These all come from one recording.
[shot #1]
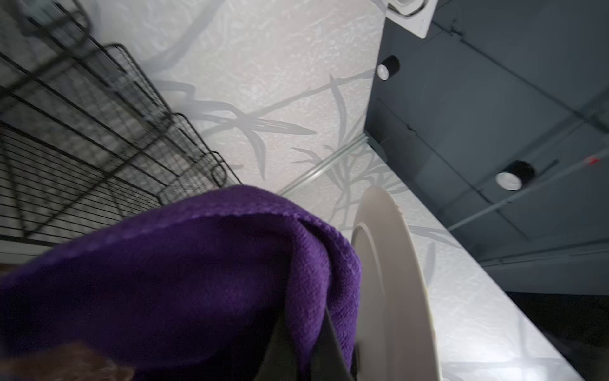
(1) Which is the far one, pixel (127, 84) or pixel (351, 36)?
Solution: pixel (351, 36)
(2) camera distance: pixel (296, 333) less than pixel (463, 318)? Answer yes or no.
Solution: yes
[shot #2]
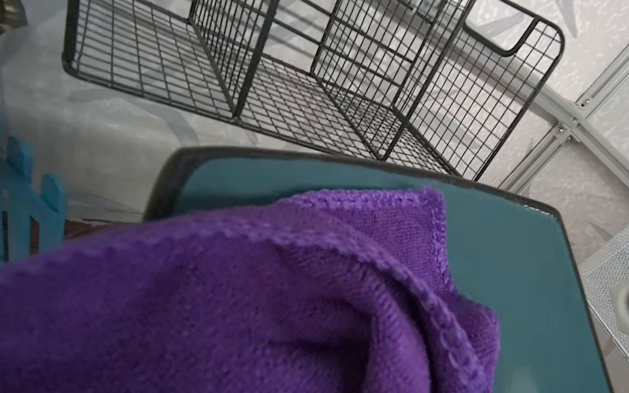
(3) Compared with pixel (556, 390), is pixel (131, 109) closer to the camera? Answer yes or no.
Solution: no
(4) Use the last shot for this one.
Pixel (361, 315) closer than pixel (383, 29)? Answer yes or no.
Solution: yes
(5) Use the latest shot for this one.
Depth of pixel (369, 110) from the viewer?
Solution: 44.4 centimeters
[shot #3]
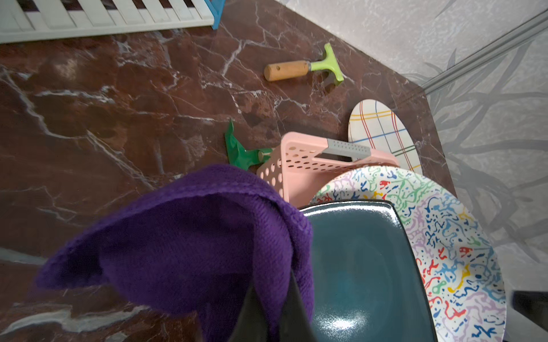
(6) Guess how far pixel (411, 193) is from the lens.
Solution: 26.7 centimeters
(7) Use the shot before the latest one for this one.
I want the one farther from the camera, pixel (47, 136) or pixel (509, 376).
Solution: pixel (47, 136)
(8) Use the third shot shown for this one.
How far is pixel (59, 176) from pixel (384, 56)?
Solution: 73.0 centimeters
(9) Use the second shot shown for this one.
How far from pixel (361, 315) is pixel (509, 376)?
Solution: 8.0 centimeters
